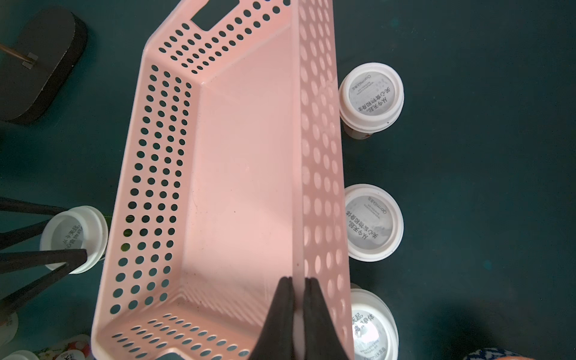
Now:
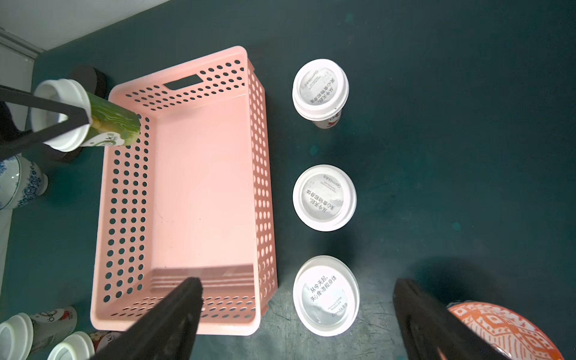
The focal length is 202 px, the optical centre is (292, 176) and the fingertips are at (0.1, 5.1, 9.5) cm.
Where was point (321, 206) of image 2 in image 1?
[361, 232]
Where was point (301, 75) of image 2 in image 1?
[353, 76]
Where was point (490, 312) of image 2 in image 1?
out of view
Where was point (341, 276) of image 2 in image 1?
[380, 315]
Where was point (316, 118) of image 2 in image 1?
[359, 128]
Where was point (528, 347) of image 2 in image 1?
out of view
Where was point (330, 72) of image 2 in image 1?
[386, 80]
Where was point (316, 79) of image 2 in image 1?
[367, 85]
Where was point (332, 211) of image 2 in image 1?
[375, 240]
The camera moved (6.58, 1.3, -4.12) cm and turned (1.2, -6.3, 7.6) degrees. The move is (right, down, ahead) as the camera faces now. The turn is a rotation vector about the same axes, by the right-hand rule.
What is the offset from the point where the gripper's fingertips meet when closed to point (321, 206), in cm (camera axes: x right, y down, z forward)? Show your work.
Match in image 1: (361, 232)
Lens distortion: small
Without the rotation = (361, 232) rotated by (-1.2, 6.3, -7.6) degrees = (395, 228)
Disparity in x = 395 - 321 = 74 px
Pixels from centre = 395 - 292 = 103 px
Depth = (focal length * move right - pixels from centre * move ahead) / disparity = (202 * 6.58 - 103 * (-4.12)) / 74 = (1329.16 - (-424.36)) / 74 = 1753.52 / 74 = 23.7 cm
Right of the camera ~ 3.4 cm
Down from the camera ~ 3.3 cm
From the fingertips = (right, down, depth) - fingertips = (3.4, 3.3, 23.7) - (0.1, 5.1, 9.5) = (3.3, -1.8, 14.2) cm
Between the fingers? no
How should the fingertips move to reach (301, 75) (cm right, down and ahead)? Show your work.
Match in image 1: (353, 76)
Lens distortion: small
Without the rotation = (353, 76) rotated by (-1.2, 6.3, -7.6) degrees = (363, 69)
Disparity in x = 363 - 301 = 62 px
Pixels from centre = 363 - 292 = 71 px
Depth = (focal length * move right - pixels from centre * move ahead) / disparity = (202 * 6.58 - 71 * (-4.12)) / 62 = (1329.16 - (-292.52)) / 62 = 1621.68 / 62 = 26.2 cm
Right of the camera ~ 1.2 cm
Down from the camera ~ -12.1 cm
From the fingertips = (right, down, depth) - fingertips = (1.2, -12.1, 26.2) - (0.1, 5.1, 9.5) = (1.1, -17.2, 16.7) cm
Between the fingers? no
